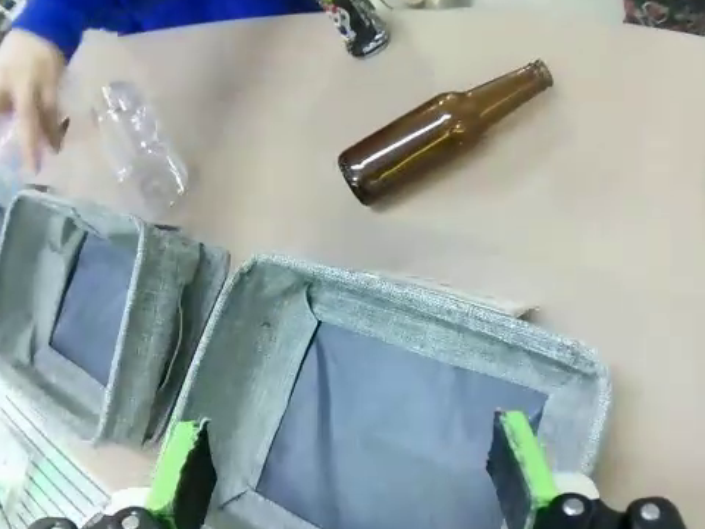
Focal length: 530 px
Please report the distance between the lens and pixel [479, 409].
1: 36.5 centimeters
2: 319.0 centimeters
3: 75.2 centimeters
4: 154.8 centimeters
1
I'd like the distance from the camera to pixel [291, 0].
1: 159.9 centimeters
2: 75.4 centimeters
2
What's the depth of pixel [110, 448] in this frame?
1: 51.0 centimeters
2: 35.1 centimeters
1
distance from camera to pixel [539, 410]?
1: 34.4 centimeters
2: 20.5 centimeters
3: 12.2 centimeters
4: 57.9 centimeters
1
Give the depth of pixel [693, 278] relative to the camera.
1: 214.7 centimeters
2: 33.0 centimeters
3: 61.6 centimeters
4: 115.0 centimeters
2
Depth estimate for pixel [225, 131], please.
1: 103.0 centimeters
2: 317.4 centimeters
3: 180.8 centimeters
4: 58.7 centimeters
4
